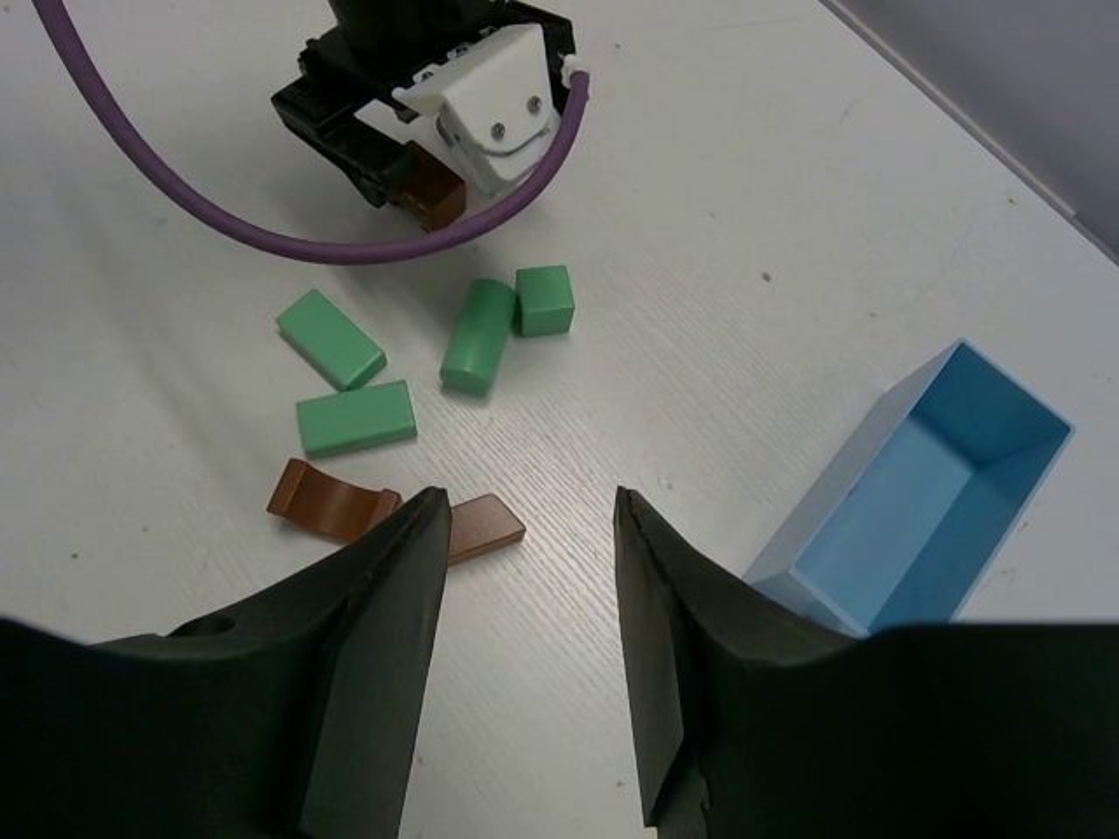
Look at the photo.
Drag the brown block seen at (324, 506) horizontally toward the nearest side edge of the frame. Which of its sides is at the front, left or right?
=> left
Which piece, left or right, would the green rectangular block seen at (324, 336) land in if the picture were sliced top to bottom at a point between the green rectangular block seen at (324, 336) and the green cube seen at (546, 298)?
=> left
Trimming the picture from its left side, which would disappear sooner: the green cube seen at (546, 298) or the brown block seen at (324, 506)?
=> the brown block
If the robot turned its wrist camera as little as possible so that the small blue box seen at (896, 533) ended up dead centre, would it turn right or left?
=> right
